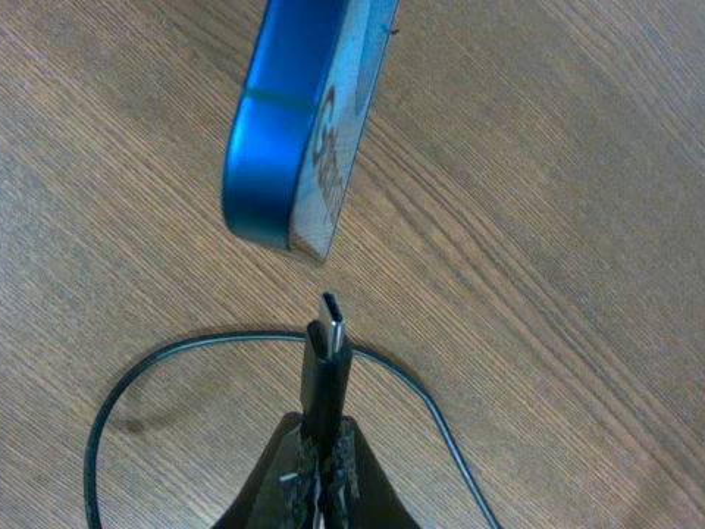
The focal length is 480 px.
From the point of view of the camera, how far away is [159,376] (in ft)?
0.712

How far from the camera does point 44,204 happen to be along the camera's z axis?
0.691 feet

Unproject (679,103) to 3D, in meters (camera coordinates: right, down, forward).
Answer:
(0.210, -0.104, 0.316)

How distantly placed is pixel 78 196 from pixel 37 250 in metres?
0.031

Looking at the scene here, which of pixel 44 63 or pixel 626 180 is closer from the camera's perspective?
pixel 44 63

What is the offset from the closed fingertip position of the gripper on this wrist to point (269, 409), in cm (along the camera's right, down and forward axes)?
(-3.5, 3.5, 13.4)

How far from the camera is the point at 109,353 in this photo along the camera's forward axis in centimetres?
21.2

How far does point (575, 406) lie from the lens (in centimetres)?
27.4

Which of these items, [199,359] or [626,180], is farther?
[626,180]

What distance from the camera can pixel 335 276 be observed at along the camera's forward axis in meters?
0.244

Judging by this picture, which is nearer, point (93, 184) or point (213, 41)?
point (93, 184)

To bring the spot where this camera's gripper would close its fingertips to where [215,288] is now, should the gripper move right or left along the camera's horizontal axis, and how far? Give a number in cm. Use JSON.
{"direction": "left", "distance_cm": 6.1}

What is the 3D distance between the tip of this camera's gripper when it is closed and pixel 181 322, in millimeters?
148

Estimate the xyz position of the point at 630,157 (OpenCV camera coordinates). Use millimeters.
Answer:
(171, -66, 301)

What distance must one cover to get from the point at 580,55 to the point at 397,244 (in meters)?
0.172

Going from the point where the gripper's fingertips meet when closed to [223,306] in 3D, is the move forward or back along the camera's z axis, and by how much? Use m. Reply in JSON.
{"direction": "forward", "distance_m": 0.133}

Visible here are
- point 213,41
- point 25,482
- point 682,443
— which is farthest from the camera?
point 682,443

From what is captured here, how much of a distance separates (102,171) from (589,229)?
0.268m

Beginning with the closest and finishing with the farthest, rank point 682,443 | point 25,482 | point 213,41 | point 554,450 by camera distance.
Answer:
point 25,482, point 213,41, point 554,450, point 682,443

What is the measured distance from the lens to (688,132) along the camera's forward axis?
315 millimetres

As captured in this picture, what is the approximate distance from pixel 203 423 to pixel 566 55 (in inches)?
11.59

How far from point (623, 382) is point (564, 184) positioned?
0.120 metres

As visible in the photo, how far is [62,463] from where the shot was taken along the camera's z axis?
0.203m

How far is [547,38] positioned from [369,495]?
1.010ft

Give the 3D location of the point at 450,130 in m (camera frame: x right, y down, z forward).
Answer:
(0.054, -0.075, 0.269)

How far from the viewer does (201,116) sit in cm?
23.3

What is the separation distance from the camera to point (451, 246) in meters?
0.263
